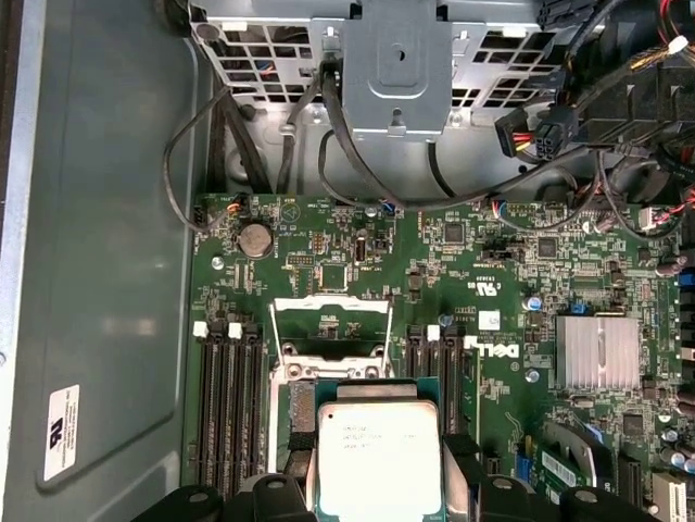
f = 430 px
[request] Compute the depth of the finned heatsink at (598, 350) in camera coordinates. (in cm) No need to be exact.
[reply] approximately 25 cm
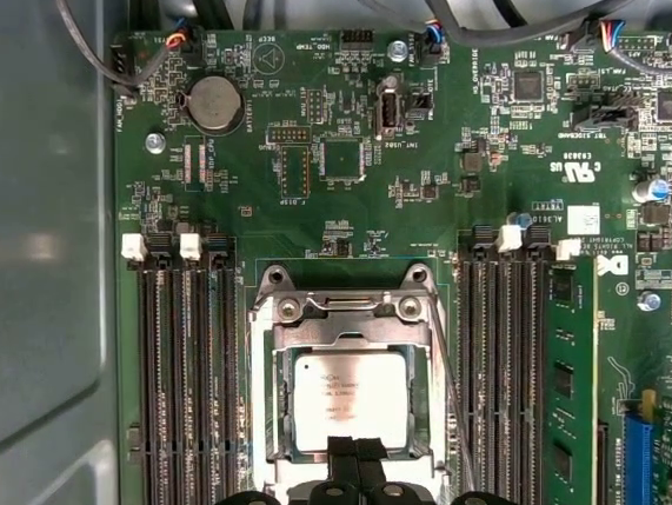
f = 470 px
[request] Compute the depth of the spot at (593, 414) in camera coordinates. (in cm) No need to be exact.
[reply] approximately 15 cm
